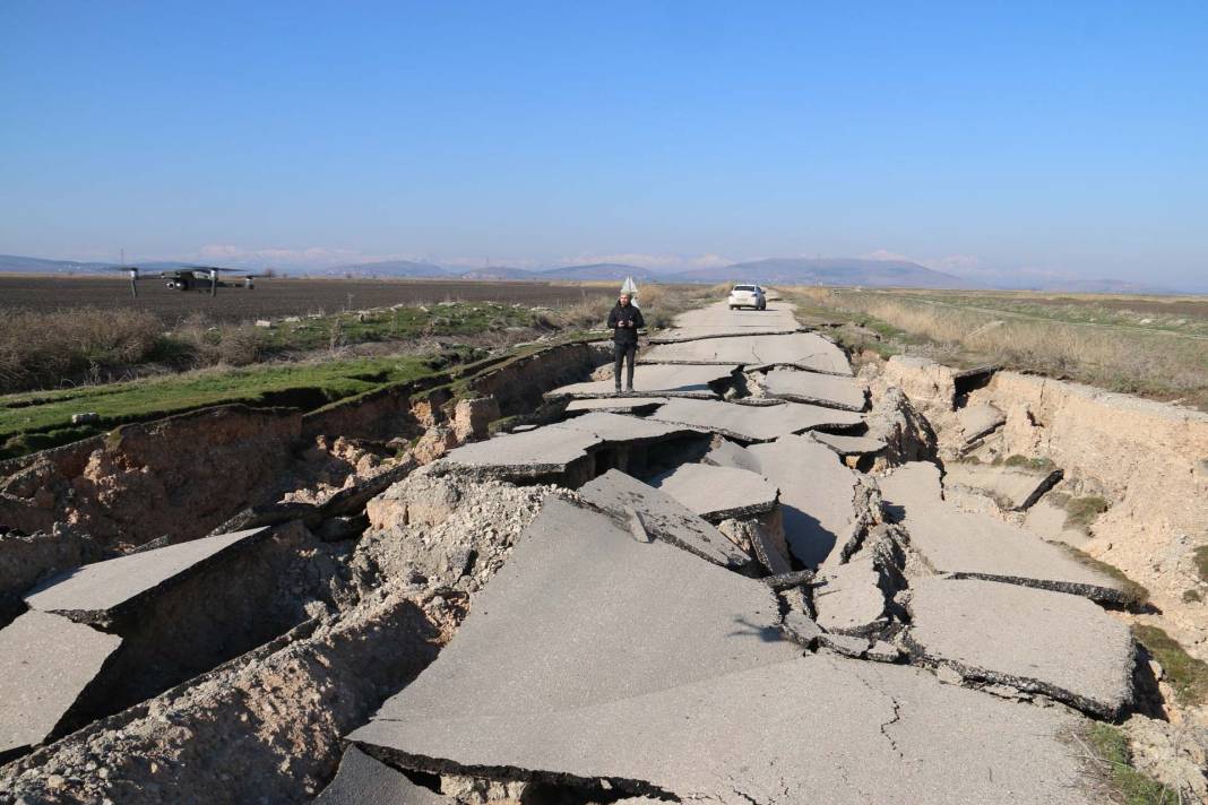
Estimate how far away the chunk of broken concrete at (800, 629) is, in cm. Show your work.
Opposite edges: (783, 618), (819, 639)
Physical size ≈ 26.3 cm
Size in pixels = √((819 - 783)² + (639 - 618)²) = 42 px
Focal length ≈ 750 px
Depth = focal length × physical size / size in pixels = 750 × 26.3 / 42 = 469.6 cm
